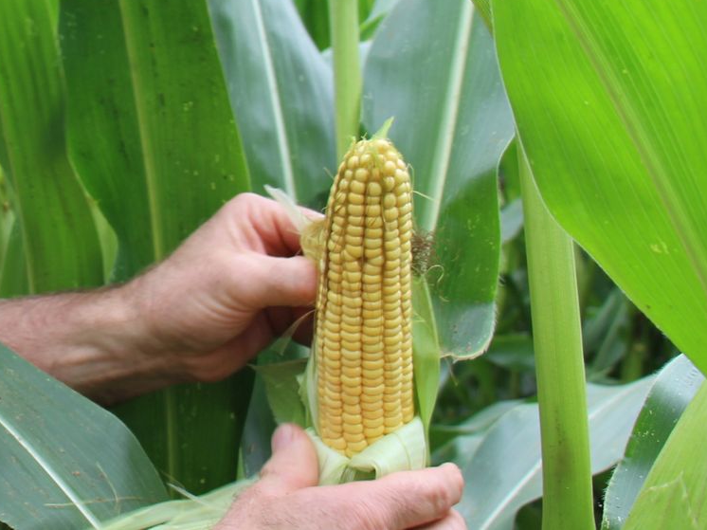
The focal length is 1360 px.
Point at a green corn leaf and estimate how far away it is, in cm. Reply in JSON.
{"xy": [445, 140], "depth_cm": 87.7}
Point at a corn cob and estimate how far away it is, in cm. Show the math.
Pixel: (365, 301)
Opposite edges: (358, 450), (373, 138)
Size in the image = √((373 - 358)² + (450 - 138)²) = 312 px
True size ≈ 15.9 cm
Depth = focal length × true size / size in the image = 1360 × 15.9 / 312 = 69.3 cm
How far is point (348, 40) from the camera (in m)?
0.851
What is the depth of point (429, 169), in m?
0.871
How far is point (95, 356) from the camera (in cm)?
86.5
